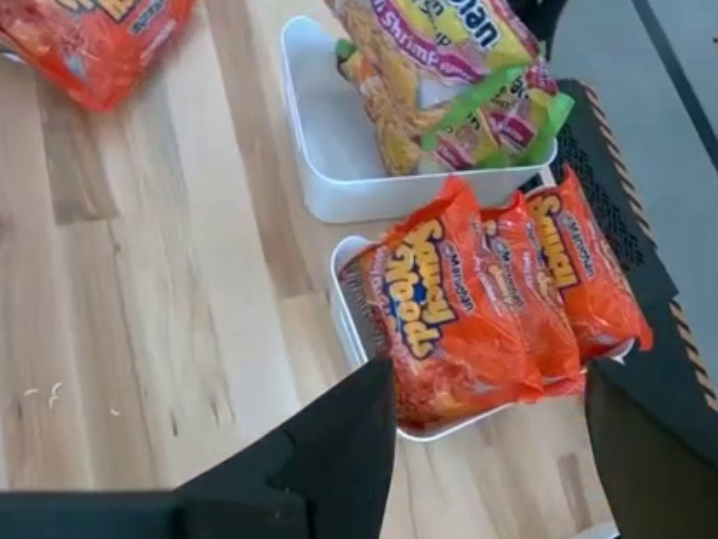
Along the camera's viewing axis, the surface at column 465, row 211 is 345 mm out.
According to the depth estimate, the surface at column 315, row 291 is 441 mm from the camera.
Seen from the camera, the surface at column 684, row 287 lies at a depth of 1510 mm.
